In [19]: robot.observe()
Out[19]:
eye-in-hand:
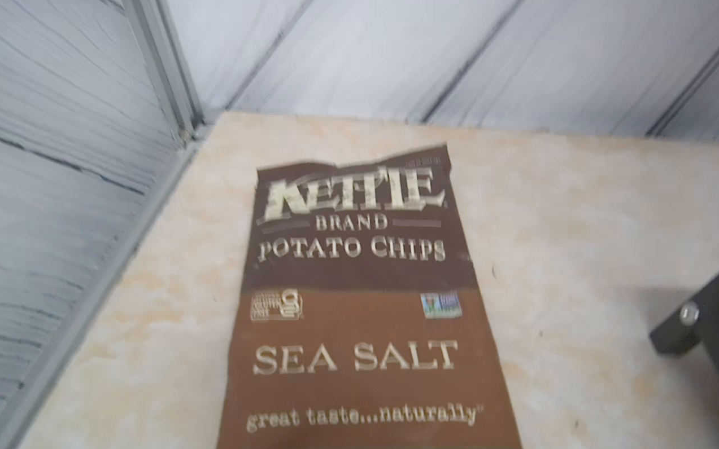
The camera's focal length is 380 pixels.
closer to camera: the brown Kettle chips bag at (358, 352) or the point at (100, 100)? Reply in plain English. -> The brown Kettle chips bag at (358, 352), by the look of it.
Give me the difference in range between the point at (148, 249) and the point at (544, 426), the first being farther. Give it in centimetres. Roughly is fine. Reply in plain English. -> Something like 7 centimetres.
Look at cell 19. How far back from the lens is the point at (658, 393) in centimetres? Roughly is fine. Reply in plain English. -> The camera is 22 centimetres from the point at (658, 393).
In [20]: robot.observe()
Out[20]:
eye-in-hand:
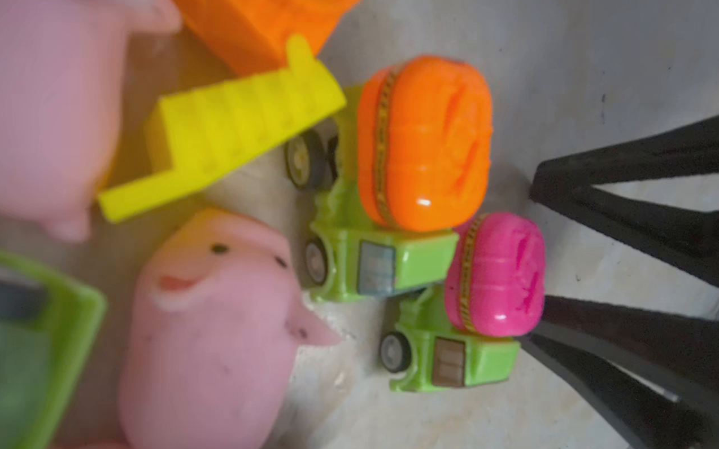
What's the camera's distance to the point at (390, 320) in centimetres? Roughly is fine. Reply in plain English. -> It's about 11 centimetres away.
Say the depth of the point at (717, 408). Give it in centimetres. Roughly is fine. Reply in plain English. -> 8 centimetres from the camera.
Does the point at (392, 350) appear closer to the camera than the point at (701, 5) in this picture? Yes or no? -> Yes.
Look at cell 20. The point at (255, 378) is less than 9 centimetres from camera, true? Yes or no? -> Yes.
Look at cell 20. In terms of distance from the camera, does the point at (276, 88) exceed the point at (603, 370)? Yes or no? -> No.
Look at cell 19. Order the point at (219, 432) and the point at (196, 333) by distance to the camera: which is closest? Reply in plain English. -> The point at (219, 432) is nearer the lens.
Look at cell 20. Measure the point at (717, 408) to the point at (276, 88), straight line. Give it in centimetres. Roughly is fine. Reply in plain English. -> About 10 centimetres.
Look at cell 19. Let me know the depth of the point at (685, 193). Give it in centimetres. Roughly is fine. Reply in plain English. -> 33 centimetres from the camera.
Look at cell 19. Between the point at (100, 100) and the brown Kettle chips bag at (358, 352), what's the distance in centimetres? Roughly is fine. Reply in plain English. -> approx 31 centimetres
